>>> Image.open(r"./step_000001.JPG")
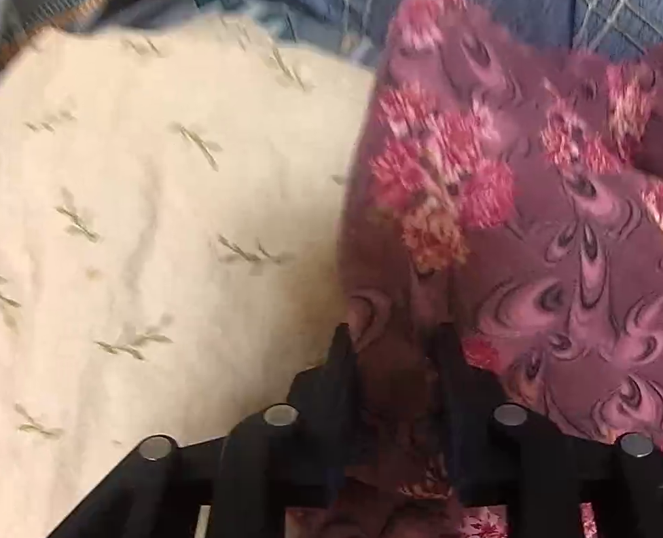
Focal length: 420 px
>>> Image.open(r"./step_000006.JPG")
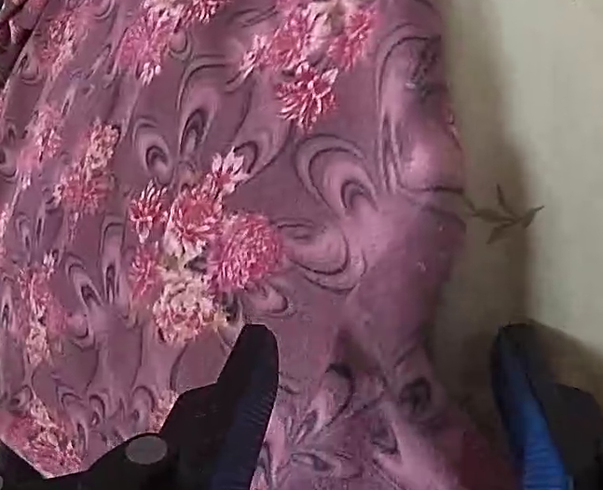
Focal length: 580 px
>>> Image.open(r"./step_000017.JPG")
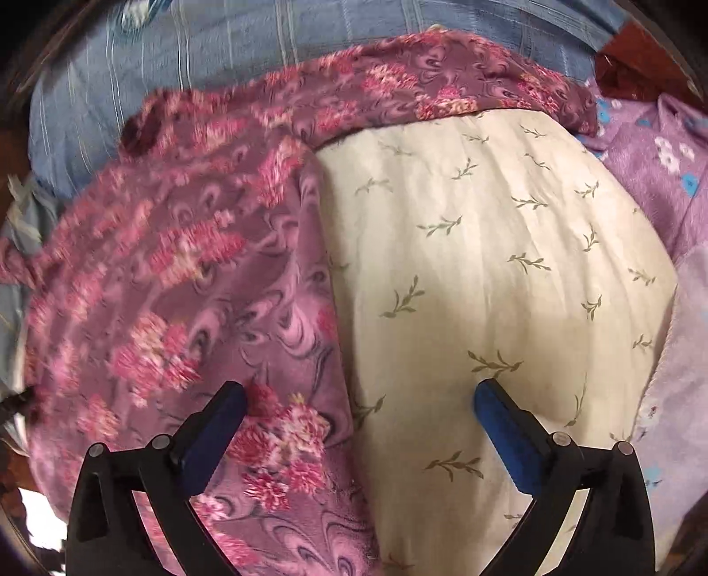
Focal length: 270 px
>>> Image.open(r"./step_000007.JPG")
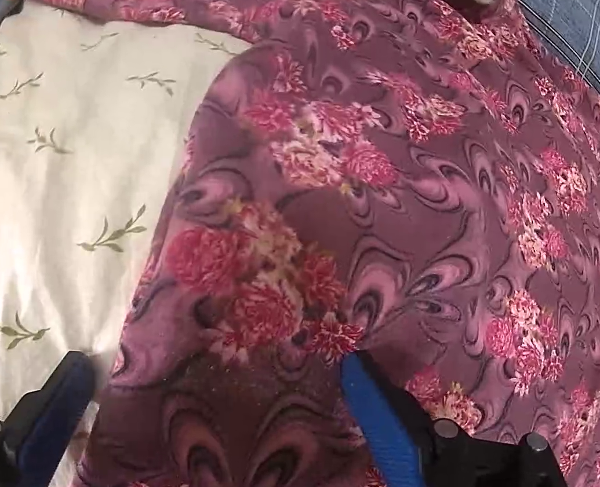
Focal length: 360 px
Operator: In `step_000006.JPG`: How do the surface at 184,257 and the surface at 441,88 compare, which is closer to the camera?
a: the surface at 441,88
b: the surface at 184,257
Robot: a
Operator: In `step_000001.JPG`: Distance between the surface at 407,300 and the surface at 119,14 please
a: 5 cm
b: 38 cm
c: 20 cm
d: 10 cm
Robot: c
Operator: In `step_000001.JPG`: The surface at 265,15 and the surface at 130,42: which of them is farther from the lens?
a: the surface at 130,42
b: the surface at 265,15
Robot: b
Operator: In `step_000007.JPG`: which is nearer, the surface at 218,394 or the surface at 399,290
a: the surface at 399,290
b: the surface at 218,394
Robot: b
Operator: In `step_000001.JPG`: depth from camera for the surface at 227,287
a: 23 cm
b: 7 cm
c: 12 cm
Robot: c
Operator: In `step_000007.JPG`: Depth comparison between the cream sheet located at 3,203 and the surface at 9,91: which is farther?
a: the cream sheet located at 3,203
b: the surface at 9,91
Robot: b
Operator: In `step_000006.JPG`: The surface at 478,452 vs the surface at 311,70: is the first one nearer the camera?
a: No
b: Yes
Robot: b
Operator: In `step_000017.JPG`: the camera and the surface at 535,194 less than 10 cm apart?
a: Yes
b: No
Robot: b
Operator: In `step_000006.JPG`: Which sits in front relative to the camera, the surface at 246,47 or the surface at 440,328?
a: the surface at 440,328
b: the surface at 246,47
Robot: a
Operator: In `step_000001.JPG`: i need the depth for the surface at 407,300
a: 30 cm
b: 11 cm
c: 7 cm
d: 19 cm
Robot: b
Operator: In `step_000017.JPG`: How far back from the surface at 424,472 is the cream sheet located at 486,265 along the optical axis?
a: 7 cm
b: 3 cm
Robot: b
